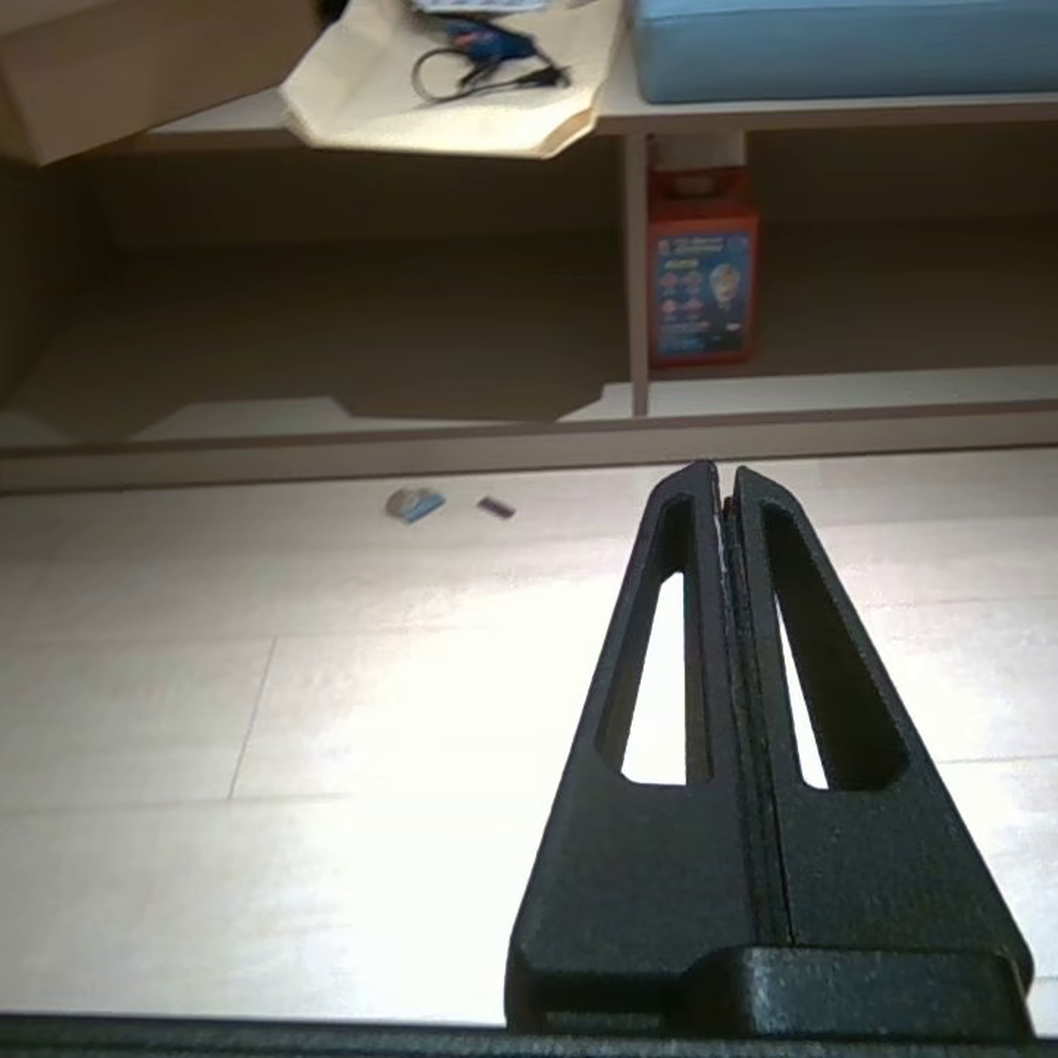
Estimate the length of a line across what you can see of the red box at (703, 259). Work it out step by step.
True size ≈ 23.1 cm
Edges: (703, 171), (703, 363)
Apparent size = 363 - 171 = 192 px
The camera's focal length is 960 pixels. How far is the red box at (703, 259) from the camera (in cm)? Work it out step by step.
Distance from the camera = focal length * true size / apparent size = 960 * 23.1 / 192 = 115.5 cm
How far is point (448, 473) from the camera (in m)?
1.183
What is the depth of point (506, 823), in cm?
83.5
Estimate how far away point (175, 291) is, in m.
1.369
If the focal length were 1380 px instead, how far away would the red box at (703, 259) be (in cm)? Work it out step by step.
Distance from the camera = focal length * true size / apparent size = 1380 * 23.1 / 192 = 166.0 cm
